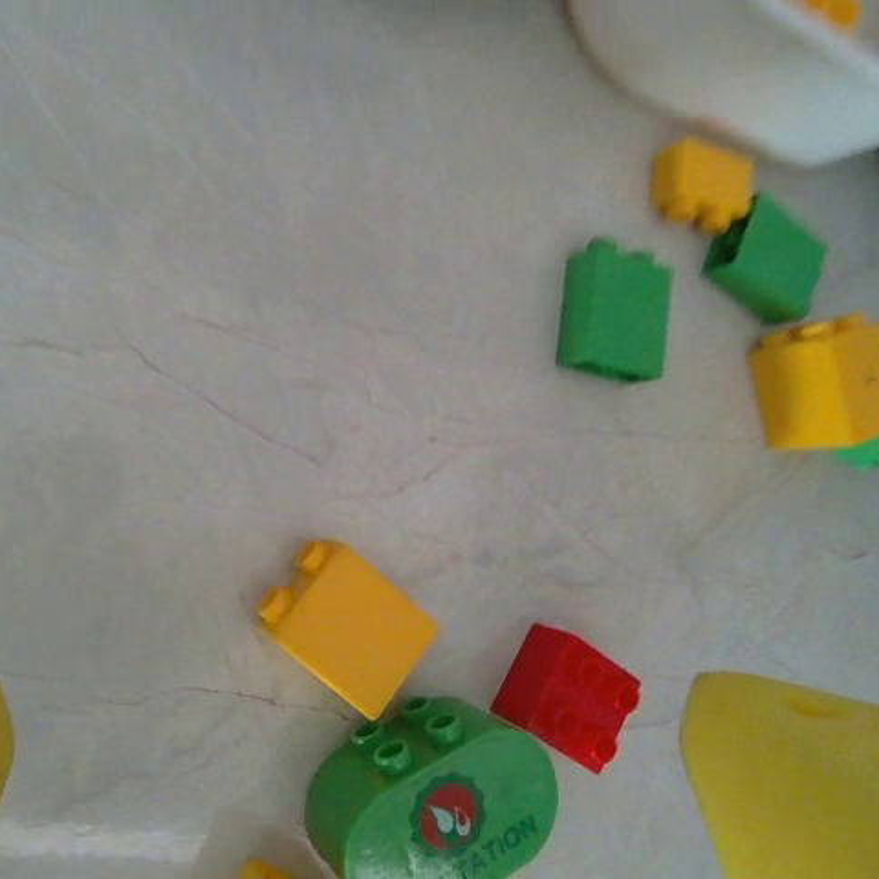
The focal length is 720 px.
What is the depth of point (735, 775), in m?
0.08
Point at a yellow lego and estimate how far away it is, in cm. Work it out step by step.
Location: (339, 621)
Opposite edges: (294, 580), (407, 673)
Size in the image = √((407 − 294)² + (673 − 580)²) = 146 px
Physical size ≈ 4.0 cm
Distance = focal length × physical size / size in the image = 720 × 4.0 / 146 = 19.7 cm
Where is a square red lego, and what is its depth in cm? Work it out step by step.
Location: (563, 691)
Opposite edges: (515, 662), (622, 726)
Size in the image = √((622 − 515)² + (726 − 662)²) = 125 px
Physical size ≈ 3.6 cm
Distance = focal length × physical size / size in the image = 720 × 3.6 / 125 = 20.7 cm
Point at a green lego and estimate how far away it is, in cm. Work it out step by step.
Location: (442, 792)
Opposite edges: (310, 788), (557, 788)
Size in the image = 557 − 310 = 247 px
Physical size ≈ 6.6 cm
Distance = focal length × physical size / size in the image = 720 × 6.6 / 247 = 19.2 cm
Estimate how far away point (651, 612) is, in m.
0.25
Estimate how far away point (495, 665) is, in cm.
22.3
